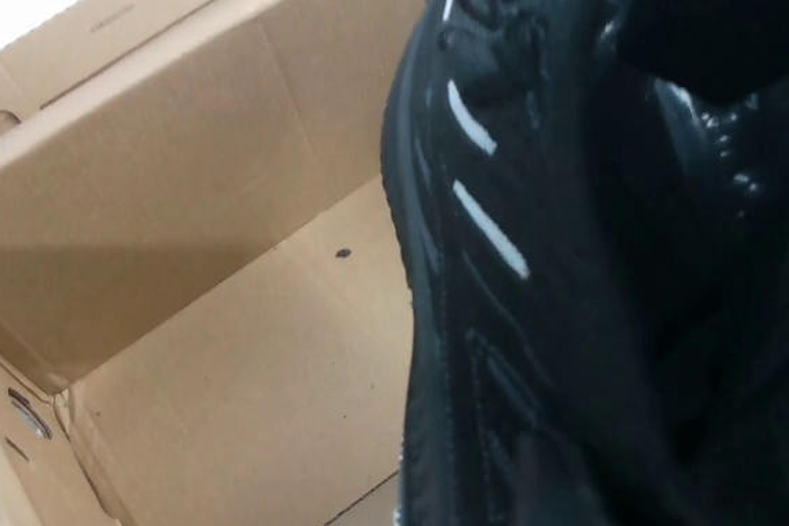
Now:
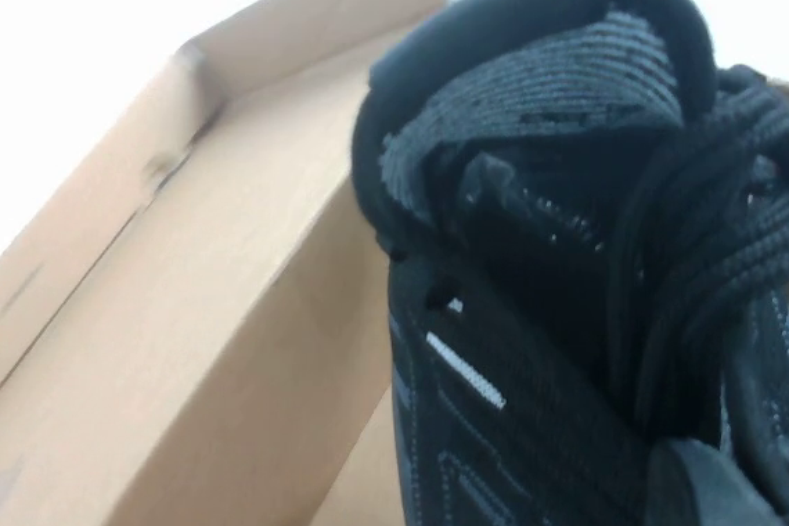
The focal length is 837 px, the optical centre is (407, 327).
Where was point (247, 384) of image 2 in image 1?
[198, 99]
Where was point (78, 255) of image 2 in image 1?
[171, 3]
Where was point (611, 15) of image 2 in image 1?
out of view
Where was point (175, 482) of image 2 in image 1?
[110, 146]
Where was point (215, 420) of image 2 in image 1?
[160, 114]
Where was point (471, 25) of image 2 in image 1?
out of view
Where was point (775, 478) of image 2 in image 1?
on the gripper
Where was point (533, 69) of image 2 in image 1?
out of view
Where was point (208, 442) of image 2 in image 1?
[149, 129]
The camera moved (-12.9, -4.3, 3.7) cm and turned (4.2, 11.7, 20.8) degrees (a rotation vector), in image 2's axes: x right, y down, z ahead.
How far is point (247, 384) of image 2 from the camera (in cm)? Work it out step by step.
Match in image 1: (198, 99)
Lens distortion: small
Corrected for the turn = (198, 99) rotated by (-4.2, -11.7, -20.8) degrees = (-52, 273)
Parallax in x = -52 - 247 = -299 px
Pixels from centre = -52 - 407 = -459 px
Depth = (focal length * move right - pixels from centre * move ahead) / parallax = (837 * (-12.9) - (-459) * 3.7) / (-299) = (-10797.3 - (-1698.3)) / (-299) = -9099 / (-299) = 30.4 cm
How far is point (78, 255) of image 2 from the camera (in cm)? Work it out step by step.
Match in image 1: (171, 3)
Lens distortion: small
Corrected for the turn = (171, 3) rotated by (-4.2, -11.7, -20.8) degrees = (-117, 187)
Parallax in x = -117 - 78 = -195 px
Pixels from centre = -117 - 407 = -524 px
Depth = (focal length * move right - pixels from centre * move ahead) / parallax = (837 * (-12.9) - (-524) * 3.7) / (-195) = (-10797.3 - (-1938.8)) / (-195) = -8858.5 / (-195) = 45.4 cm
